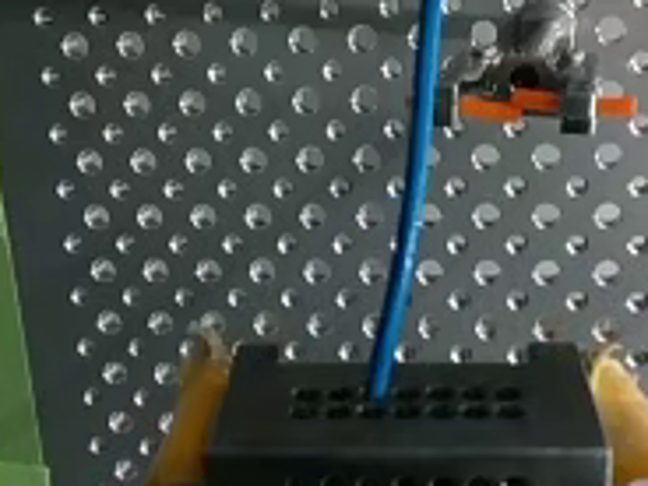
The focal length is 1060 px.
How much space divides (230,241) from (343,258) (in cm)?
4.1

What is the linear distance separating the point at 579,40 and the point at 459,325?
4.10 inches

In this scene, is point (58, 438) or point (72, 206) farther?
point (58, 438)

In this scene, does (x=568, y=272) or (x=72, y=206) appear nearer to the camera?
(x=568, y=272)

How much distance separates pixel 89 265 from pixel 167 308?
32 millimetres

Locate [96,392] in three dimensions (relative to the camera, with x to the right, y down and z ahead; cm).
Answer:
(-8.6, 5.7, 40.8)

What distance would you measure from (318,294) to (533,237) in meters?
0.078

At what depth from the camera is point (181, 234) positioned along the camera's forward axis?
14.94 inches

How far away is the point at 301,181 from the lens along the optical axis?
36.4 cm

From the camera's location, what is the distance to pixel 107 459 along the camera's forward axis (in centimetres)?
41.1

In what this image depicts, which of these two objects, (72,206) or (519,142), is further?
(72,206)

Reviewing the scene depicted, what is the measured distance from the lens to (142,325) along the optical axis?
1.286 ft

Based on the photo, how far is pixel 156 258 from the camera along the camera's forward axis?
0.384 meters

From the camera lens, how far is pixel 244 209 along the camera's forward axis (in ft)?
1.219

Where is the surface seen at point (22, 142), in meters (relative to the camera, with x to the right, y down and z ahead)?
(-0.106, -0.035, 0.383)

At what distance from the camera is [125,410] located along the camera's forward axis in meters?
0.404

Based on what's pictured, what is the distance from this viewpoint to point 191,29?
1.177 feet
